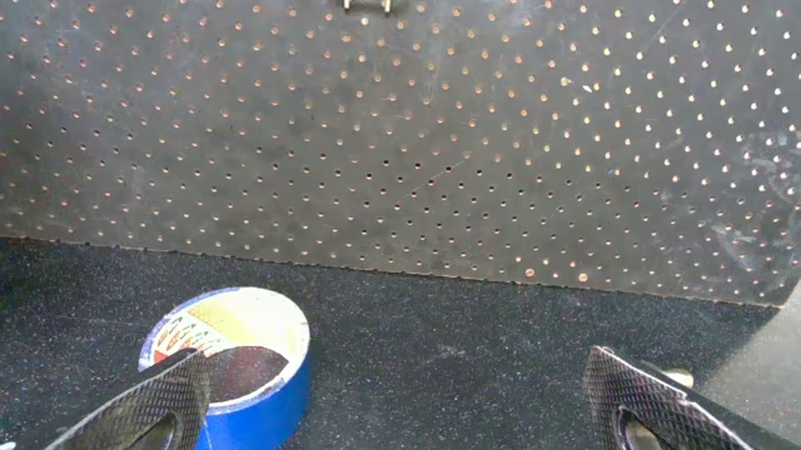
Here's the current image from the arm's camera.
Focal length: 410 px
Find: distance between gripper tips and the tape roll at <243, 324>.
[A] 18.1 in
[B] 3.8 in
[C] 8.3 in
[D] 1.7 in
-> C
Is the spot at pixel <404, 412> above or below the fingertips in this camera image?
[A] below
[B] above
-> A
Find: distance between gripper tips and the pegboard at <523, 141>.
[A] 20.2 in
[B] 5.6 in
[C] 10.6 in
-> C
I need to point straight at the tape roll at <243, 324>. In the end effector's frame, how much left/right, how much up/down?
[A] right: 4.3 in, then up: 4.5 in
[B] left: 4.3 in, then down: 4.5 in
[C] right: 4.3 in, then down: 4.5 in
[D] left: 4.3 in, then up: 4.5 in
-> B
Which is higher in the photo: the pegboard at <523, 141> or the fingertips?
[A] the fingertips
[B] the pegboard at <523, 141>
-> B
